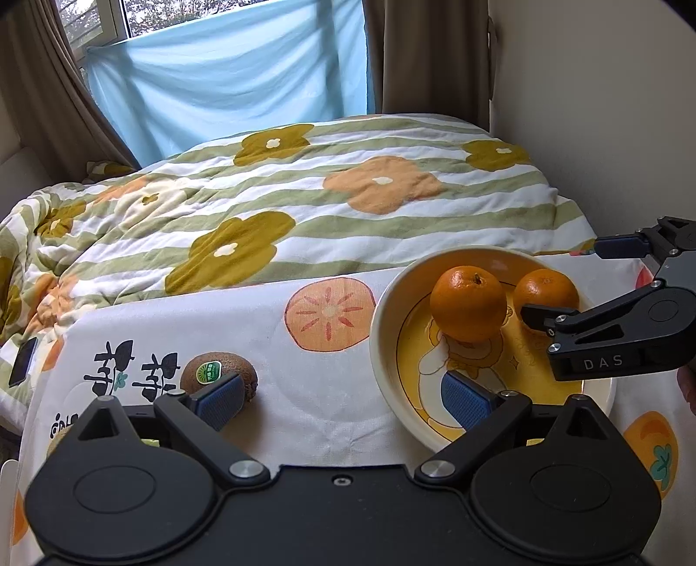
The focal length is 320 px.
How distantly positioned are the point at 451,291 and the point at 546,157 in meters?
1.04

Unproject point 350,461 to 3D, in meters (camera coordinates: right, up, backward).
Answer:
(0.006, -0.107, -0.200)

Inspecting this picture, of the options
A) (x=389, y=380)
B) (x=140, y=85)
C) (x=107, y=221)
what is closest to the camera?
(x=389, y=380)

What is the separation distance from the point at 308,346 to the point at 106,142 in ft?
5.27

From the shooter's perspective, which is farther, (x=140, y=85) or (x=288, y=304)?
(x=140, y=85)

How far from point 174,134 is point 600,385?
169.8 centimetres

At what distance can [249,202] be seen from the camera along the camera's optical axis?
766mm

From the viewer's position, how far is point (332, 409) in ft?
0.74

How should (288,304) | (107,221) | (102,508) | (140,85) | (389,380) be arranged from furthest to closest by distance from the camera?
(140,85)
(107,221)
(288,304)
(389,380)
(102,508)

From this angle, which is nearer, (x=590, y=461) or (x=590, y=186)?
(x=590, y=461)

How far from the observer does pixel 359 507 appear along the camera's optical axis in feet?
0.17

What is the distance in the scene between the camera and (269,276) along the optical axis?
0.56 m

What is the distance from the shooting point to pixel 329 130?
988mm

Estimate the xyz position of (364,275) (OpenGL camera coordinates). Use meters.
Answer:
(0.021, 0.026, -0.316)

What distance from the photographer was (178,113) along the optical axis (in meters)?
1.18

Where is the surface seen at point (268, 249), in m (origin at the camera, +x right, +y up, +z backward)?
(-0.144, 0.103, -0.619)

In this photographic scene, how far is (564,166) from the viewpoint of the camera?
803mm

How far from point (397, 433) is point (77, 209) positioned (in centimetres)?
128.0

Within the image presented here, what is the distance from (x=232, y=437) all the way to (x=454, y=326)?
183 millimetres

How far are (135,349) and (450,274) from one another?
0.30 meters

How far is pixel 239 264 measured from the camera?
0.60 meters

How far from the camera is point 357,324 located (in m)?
0.27

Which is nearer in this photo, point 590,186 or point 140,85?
point 590,186
